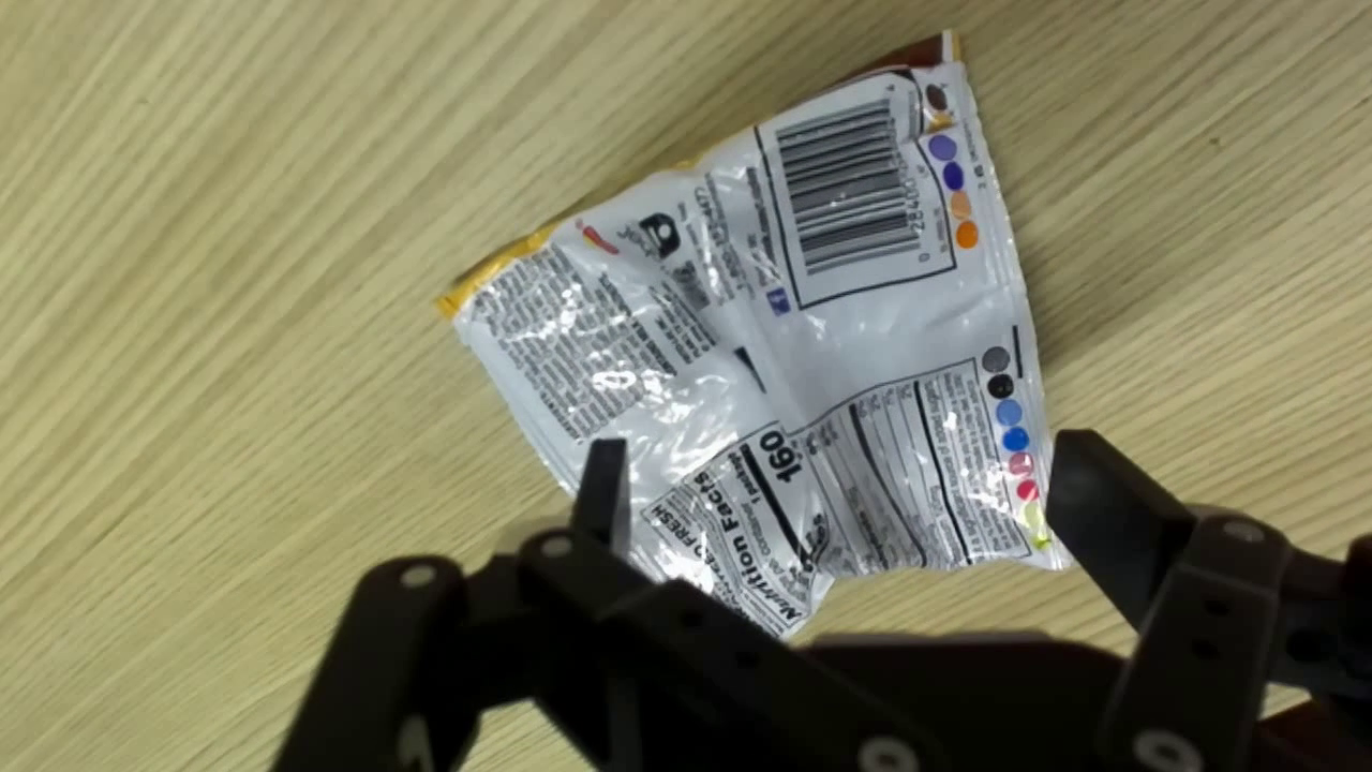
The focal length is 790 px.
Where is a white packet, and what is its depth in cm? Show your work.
Pixel: (750, 343)
Opposite edges: (690, 161), (894, 569)
Apparent size = sqrt((894 - 690)^2 + (569 - 161)^2) = 456 px
Real size ≈ 11.6 cm
Depth = focal length * real size / apparent size = 790 * 11.6 / 456 = 20.1 cm
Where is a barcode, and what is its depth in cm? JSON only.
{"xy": [847, 187], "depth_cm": 17.4}
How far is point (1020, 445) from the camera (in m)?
0.192
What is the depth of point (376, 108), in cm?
18.3
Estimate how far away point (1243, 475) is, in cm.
19.8
